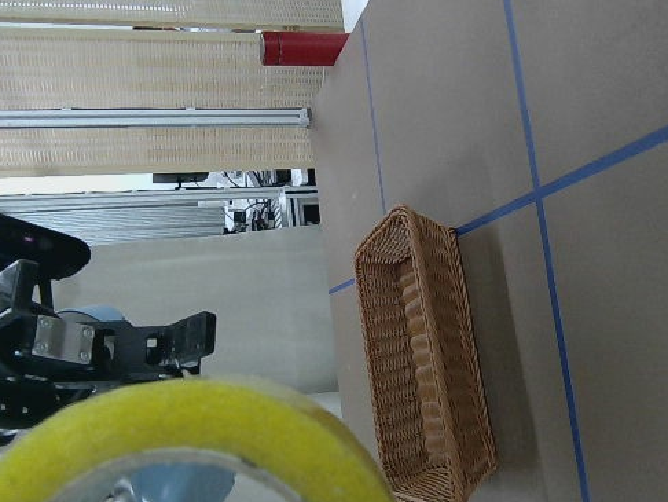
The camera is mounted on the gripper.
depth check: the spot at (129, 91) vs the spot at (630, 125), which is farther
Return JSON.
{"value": "spot at (129, 91)"}
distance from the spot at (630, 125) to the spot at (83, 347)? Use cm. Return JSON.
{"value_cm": 39.5}
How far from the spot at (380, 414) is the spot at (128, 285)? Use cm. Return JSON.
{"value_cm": 114.6}
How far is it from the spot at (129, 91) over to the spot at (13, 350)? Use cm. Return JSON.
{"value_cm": 156.6}
